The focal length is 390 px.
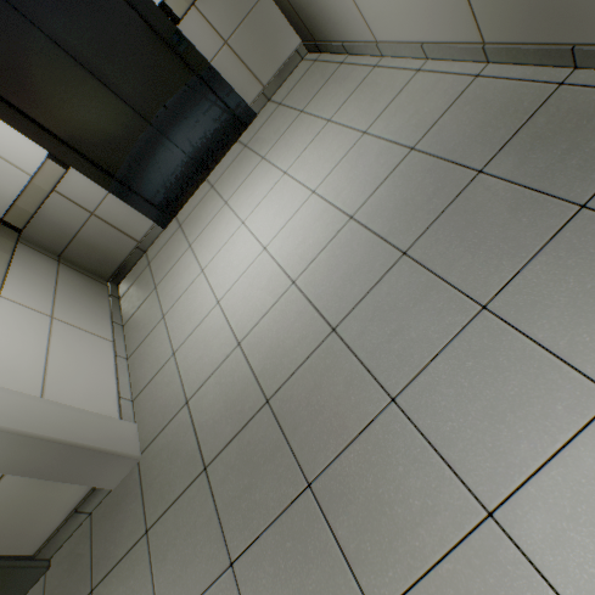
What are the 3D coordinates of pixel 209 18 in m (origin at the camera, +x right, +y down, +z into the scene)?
(-0.75, -2.39, 3.43)

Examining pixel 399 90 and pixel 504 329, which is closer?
pixel 504 329

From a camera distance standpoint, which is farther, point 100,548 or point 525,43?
point 100,548

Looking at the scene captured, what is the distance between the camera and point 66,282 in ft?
11.8

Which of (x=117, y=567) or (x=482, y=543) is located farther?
(x=117, y=567)

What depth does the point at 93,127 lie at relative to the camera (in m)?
3.57

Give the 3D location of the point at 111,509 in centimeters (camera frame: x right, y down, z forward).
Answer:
(-115, 132, 242)

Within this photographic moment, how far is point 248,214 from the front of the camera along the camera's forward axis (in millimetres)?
3073

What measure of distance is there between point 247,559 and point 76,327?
2.34m

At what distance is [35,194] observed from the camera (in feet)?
11.5

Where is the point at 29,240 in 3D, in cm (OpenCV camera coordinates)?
(-249, -53, 372)

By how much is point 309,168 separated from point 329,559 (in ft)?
7.69

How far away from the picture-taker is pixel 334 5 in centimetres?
284

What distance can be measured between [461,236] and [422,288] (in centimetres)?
28

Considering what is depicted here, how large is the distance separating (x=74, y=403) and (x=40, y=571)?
1134 mm

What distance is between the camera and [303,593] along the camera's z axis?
4.58ft

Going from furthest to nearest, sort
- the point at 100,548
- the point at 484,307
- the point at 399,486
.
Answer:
the point at 100,548
the point at 484,307
the point at 399,486

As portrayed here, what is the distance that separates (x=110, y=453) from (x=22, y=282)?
1.67m

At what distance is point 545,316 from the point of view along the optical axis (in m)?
1.30

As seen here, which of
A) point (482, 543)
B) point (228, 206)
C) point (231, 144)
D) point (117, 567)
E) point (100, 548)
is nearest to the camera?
point (482, 543)

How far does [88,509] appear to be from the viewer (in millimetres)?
2508

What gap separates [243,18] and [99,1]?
3.79 ft

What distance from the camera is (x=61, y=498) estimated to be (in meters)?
2.40
